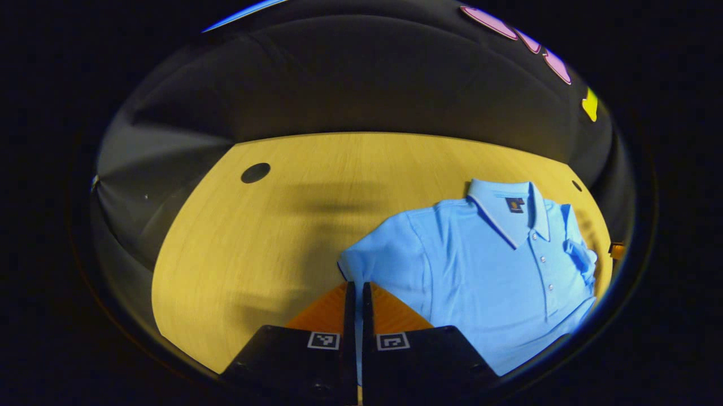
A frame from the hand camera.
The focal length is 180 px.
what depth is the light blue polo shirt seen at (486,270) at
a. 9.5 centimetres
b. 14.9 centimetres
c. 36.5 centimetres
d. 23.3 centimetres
b
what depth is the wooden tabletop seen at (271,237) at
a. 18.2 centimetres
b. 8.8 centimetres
a
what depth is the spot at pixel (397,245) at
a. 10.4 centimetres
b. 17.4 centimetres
b
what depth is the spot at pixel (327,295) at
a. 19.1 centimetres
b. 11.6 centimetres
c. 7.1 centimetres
b
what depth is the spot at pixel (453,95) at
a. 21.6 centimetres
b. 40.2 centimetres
a
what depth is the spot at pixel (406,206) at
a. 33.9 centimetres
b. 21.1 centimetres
b
